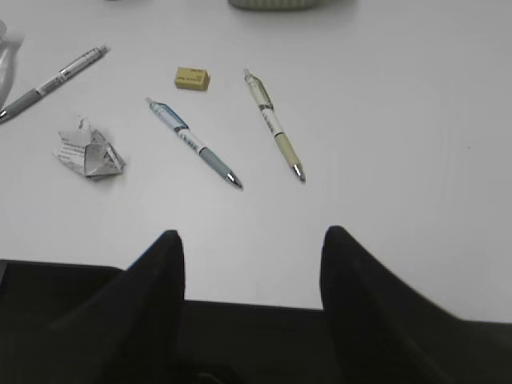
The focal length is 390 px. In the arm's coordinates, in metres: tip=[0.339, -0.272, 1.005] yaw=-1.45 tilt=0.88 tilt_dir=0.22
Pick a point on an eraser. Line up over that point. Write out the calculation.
Eraser: pixel (189, 78)
Going straight down, the gripper lands at: (280, 327)
Offset right in the picture ≈ -0.087 m
Offset up in the picture ≈ 0.248 m
Picture right, in the arm's axes = (cos(yaw), sin(yaw)) = (cos(-1.45), sin(-1.45)) = (0.121, -0.993)
Picture up, in the arm's axes = (-sin(yaw), cos(yaw)) = (0.993, 0.121)
Move = offset right * picture right + offset up * picture up = -0.087 * (0.121, -0.993) + 0.248 * (0.993, 0.121) = (0.236, 0.116) m
Target = tip + move = (0.339, -0.272) + (0.236, 0.116) = (0.575, -0.156) m
Length of the move = sqrt(0.236^2 + 0.116^2) = 0.263 m
Lined up already (within 0.02 m)? 0.263 >= 0.02, so no
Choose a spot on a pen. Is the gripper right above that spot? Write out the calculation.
Pen: pixel (161, 110)
Going straight down, the gripper lands at: (280, 327)
Offset right in the picture ≈ -0.114 m
Offset up in the picture ≈ 0.210 m
Picture right, in the arm's axes = (cos(yaw), sin(yaw)) = (cos(-1.45), sin(-1.45)) = (0.121, -0.993)
Picture up, in the arm's axes = (-sin(yaw), cos(yaw)) = (0.993, 0.121)
Move = offset right * picture right + offset up * picture up = -0.114 * (0.121, -0.993) + 0.210 * (0.993, 0.121) = (0.195, 0.139) m
Target = tip + move = (0.339, -0.272) + (0.195, 0.139) = (0.534, -0.133) m
Length of the move = sqrt(0.195^2 + 0.139^2) = 0.239 m
Lined up (within 0.02 m)? 0.239 >= 0.02, so no
